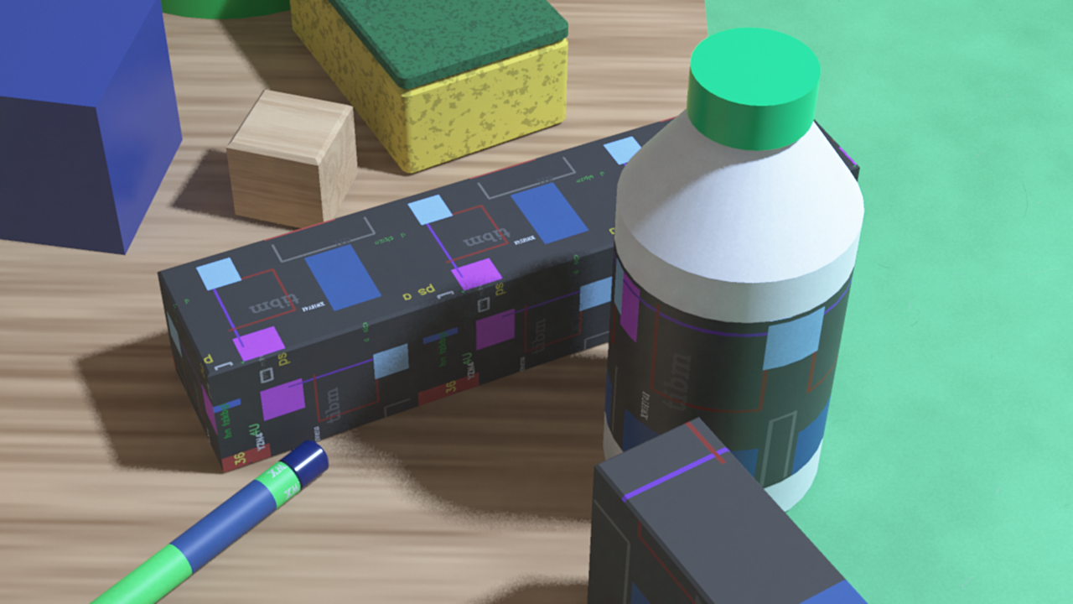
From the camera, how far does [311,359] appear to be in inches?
19.00

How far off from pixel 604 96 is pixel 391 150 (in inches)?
3.13

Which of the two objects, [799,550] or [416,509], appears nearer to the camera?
[799,550]

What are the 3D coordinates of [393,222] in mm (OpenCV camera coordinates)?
(-41, -23, 513)

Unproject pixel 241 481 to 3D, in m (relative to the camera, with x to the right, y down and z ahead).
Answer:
(-0.081, 0.049, 0.495)

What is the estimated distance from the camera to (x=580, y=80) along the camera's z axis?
0.63 metres

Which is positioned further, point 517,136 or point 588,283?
point 517,136

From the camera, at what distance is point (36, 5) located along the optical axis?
556 millimetres

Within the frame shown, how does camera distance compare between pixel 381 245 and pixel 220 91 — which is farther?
pixel 220 91

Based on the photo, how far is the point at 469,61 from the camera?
1.867 feet

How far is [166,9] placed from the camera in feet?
2.14

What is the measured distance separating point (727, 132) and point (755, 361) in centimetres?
6.1

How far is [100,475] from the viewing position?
0.50 m

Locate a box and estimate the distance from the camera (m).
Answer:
[401,300], 0.490 m

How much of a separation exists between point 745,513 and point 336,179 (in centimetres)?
21.3

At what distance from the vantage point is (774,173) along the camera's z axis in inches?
16.42

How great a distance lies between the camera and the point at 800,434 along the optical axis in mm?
468

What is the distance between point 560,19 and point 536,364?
12.3cm
